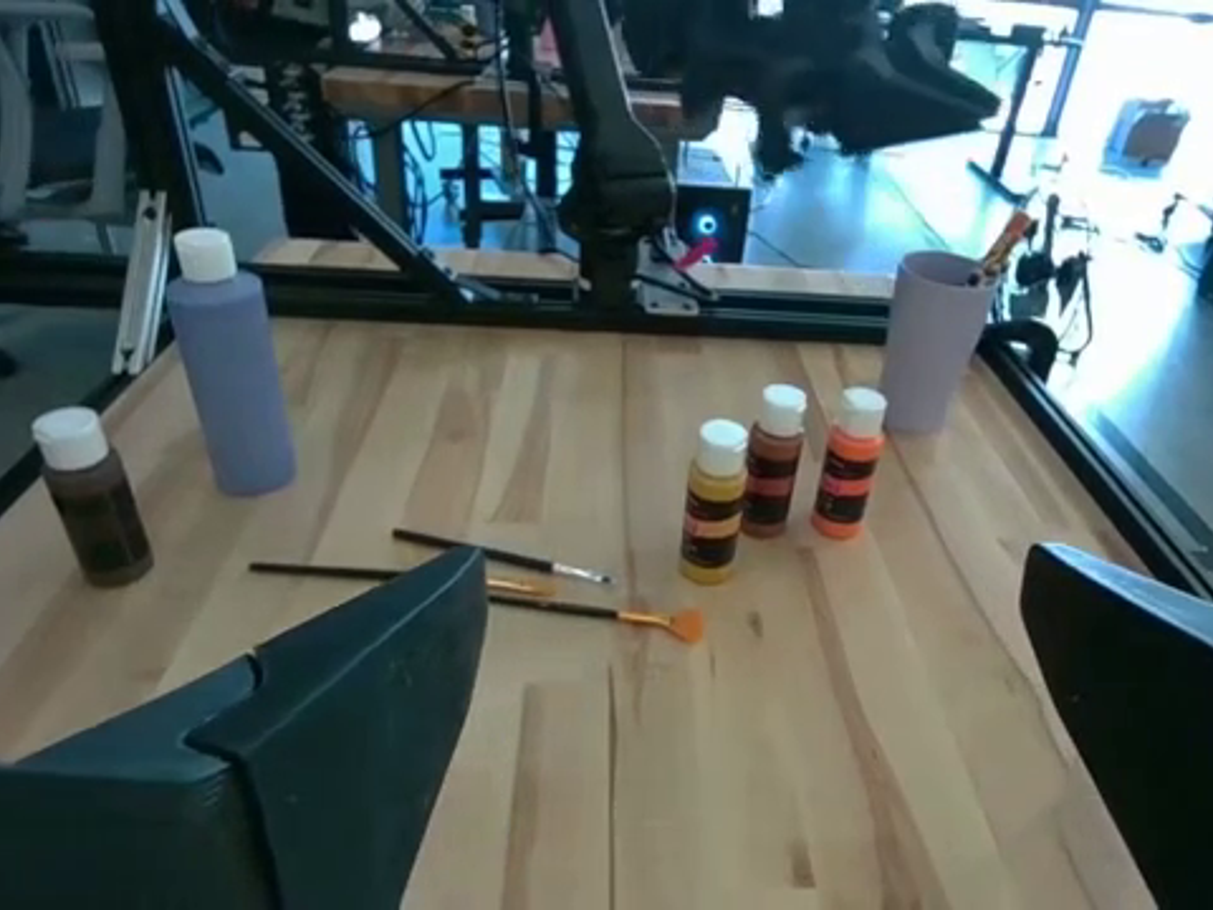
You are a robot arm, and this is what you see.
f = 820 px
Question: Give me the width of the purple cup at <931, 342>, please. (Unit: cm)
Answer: 6.5 cm.

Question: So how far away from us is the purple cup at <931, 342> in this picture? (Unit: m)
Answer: 0.622 m.

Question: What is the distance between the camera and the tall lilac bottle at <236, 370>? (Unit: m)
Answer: 0.474 m.

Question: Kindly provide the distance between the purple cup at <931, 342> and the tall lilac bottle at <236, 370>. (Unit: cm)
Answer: 47.1 cm.

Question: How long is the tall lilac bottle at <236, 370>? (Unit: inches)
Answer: 6.5 in.

